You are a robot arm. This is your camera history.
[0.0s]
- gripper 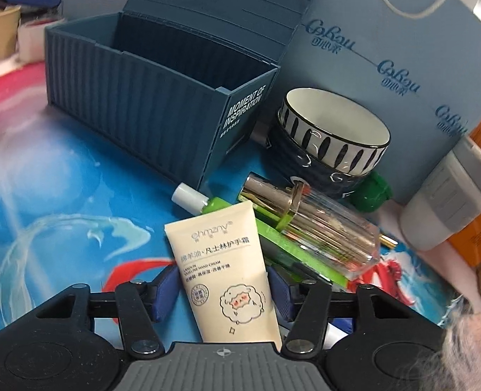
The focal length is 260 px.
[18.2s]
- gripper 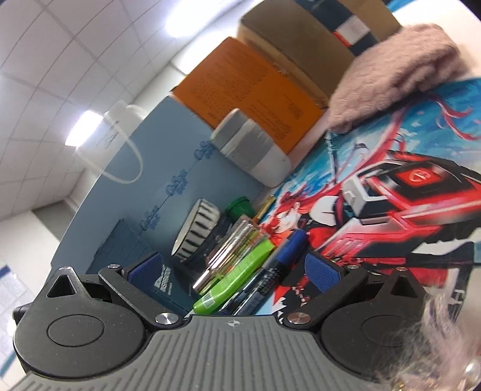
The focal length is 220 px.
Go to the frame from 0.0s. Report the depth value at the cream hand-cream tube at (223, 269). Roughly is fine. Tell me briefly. Roughly 13 cm.
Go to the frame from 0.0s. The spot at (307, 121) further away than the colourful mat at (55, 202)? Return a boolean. True
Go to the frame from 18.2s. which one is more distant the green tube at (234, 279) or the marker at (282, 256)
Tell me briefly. The green tube, I'd say.
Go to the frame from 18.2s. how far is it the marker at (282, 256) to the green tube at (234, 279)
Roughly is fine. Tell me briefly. ~8 cm
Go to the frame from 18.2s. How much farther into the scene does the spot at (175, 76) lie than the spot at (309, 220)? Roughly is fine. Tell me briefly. 335 cm behind.
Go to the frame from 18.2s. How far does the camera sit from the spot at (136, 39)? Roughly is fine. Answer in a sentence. It's about 208 cm away.
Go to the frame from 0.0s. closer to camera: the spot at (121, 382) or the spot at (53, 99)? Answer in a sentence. Pretty sure it's the spot at (121, 382).
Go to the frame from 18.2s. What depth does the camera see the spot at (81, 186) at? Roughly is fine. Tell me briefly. About 353 cm.
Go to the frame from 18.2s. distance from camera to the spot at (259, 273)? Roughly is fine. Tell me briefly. 21 cm from the camera.
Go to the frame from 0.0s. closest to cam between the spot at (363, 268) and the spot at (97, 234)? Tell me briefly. the spot at (97, 234)
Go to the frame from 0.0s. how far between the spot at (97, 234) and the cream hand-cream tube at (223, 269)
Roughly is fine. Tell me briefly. About 10 cm, straight-line.
